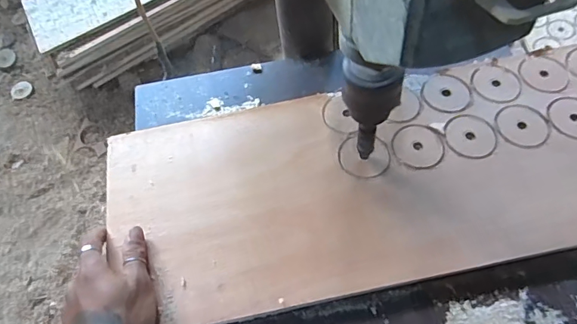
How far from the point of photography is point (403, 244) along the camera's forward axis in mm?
456

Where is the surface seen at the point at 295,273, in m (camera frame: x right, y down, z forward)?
(0.006, 0.105, 0.442)

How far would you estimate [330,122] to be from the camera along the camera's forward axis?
52.5cm

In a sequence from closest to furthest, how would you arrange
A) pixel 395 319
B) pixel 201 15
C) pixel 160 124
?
pixel 395 319 < pixel 160 124 < pixel 201 15

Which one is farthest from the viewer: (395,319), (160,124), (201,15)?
(201,15)

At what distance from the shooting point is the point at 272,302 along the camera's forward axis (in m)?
0.428

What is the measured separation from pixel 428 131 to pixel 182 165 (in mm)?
275

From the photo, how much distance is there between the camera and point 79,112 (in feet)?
3.732

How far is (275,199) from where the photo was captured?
482 mm

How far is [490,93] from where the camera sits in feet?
1.762

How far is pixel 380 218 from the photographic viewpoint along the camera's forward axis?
1.528 feet

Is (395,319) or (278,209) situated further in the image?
(278,209)

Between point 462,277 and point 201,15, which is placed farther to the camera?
point 201,15

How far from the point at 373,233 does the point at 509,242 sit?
131mm

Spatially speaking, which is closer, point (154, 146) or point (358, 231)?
point (358, 231)

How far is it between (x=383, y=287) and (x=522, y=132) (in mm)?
236

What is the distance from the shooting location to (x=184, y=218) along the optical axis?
0.475 meters

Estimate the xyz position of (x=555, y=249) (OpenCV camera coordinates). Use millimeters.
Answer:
(257, 83, 457)

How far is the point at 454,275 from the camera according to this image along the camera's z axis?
445 mm

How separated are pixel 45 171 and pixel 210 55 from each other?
0.491 m

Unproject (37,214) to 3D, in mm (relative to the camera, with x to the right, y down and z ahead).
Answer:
(-551, 113, 992)

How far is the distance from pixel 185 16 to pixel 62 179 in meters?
0.491

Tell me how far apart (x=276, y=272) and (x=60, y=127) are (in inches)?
34.92
